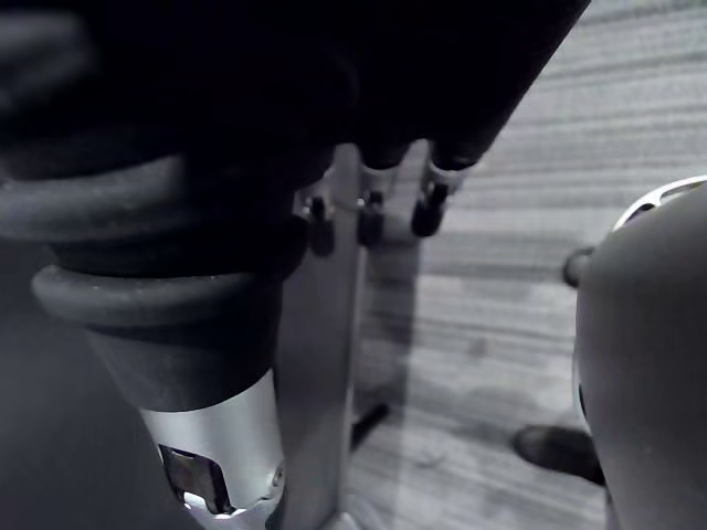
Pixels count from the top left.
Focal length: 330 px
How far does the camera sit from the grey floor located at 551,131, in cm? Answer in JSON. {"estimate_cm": 52.7}
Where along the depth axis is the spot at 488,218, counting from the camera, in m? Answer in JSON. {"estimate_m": 0.575}
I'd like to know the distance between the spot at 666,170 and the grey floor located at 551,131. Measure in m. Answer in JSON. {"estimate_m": 0.161}
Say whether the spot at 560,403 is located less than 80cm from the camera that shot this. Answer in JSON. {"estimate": true}
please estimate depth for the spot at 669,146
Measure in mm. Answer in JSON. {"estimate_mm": 464}
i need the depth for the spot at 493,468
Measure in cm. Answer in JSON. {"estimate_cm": 59.2}
